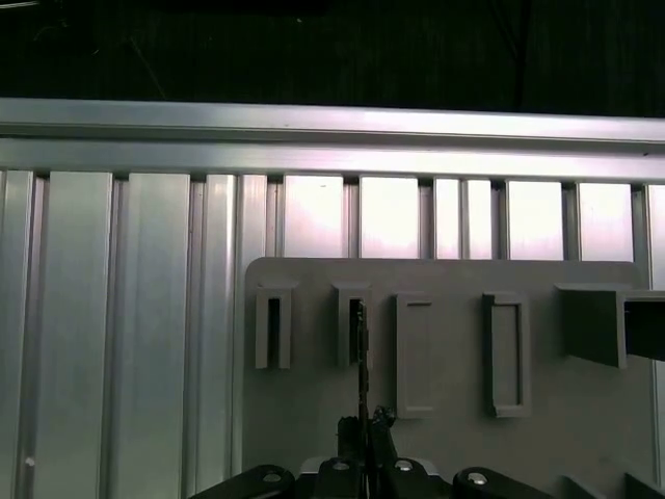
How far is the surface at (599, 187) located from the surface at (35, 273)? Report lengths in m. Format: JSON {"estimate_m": 0.300}
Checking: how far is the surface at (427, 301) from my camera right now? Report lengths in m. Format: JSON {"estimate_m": 0.197}
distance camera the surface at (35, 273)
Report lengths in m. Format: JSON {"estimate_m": 0.204}
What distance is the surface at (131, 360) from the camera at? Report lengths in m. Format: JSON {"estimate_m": 0.204}
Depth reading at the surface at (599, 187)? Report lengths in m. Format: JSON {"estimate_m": 0.223}
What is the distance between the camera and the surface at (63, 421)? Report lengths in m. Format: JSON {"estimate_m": 0.200}
